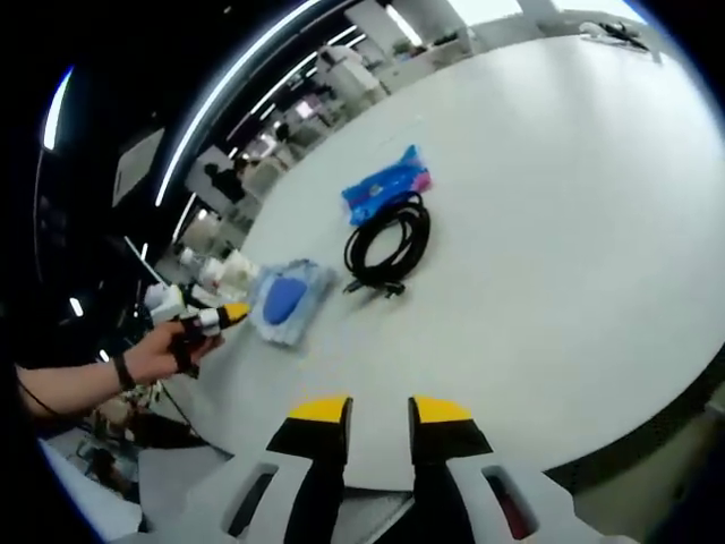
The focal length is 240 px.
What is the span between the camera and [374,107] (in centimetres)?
83.3

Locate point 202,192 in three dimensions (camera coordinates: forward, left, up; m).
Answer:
(3.426, 3.225, 1.699)

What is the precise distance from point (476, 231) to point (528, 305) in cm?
8.3

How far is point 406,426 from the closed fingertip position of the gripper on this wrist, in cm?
4.6

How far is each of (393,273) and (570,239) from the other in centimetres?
15.5

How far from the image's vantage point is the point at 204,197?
3.495 meters

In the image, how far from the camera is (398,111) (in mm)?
557

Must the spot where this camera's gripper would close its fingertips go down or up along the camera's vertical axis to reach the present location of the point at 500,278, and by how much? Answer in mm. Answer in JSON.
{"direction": "up", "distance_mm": 58}

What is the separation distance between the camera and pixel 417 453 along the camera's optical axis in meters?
0.065

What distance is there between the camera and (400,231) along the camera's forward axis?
0.256m

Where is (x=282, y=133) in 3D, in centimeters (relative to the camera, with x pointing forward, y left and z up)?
(216.0, 101.7, 166.6)

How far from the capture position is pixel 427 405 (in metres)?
0.092

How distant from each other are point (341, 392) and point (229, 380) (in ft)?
0.926

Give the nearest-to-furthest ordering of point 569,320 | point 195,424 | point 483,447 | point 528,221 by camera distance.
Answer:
point 483,447 → point 569,320 → point 528,221 → point 195,424

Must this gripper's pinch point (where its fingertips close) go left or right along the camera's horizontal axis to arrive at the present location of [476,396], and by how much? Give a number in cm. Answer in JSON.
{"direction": "right", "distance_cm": 5.1}

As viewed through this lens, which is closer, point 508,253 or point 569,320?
point 569,320

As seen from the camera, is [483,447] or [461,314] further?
[461,314]

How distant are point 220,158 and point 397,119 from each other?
4.324 meters

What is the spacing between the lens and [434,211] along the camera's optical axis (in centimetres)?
23.9

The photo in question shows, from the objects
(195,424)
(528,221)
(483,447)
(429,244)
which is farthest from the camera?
(195,424)

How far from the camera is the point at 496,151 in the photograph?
0.226 metres

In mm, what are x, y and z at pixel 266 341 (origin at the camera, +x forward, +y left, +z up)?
(318, 156, -86)

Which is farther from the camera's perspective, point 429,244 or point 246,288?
point 246,288

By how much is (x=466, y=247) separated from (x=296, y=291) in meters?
0.221

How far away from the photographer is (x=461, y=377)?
0.453 feet

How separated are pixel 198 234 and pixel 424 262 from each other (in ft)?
15.403

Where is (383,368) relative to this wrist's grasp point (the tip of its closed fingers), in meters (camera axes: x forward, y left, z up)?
(0.051, 0.004, -0.012)
